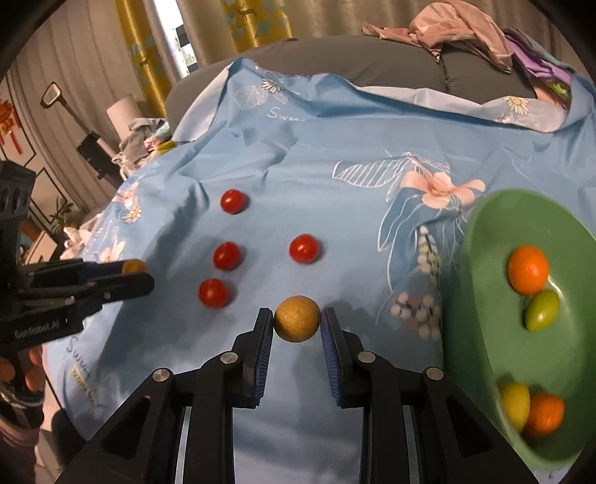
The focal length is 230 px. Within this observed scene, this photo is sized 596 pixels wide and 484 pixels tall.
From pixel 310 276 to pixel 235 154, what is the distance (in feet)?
0.977

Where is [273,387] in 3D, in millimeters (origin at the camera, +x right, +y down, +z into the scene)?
(-17, 95, 145)

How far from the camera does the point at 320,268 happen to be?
0.204 metres

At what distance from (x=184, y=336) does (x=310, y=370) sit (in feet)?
0.396

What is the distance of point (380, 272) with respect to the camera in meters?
0.187

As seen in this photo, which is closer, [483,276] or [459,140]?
[483,276]

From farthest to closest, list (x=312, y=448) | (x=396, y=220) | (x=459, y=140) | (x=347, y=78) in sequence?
(x=347, y=78)
(x=459, y=140)
(x=396, y=220)
(x=312, y=448)

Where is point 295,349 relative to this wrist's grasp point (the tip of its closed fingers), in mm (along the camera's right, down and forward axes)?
(-3, 34, 32)

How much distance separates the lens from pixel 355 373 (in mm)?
74

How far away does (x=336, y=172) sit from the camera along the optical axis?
24.5 cm

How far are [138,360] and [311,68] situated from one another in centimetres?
58.3

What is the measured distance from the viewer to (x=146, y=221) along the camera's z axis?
31.1cm

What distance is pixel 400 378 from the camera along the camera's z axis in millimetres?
67

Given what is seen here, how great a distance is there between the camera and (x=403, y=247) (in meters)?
0.180

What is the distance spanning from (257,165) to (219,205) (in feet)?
0.244

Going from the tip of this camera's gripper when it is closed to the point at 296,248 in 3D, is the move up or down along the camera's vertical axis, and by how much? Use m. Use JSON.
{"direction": "up", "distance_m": 0.042}

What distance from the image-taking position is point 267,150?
0.312m

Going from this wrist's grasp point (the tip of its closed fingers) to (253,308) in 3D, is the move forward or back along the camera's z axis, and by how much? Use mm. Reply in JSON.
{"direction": "forward", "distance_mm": 63}

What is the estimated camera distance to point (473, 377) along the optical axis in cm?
6.9

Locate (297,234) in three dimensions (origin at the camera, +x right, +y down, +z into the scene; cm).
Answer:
(0.0, -2.2, 23.5)

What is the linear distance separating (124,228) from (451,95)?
2.337ft

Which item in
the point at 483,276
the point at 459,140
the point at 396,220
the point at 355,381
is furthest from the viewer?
the point at 459,140

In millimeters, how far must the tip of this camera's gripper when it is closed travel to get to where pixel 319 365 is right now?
49

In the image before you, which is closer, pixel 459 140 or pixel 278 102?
pixel 459 140

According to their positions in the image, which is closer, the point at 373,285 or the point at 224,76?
the point at 373,285

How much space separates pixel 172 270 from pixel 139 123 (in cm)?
65.8

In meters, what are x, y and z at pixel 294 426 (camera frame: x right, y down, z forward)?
(-0.002, 0.109, 0.117)
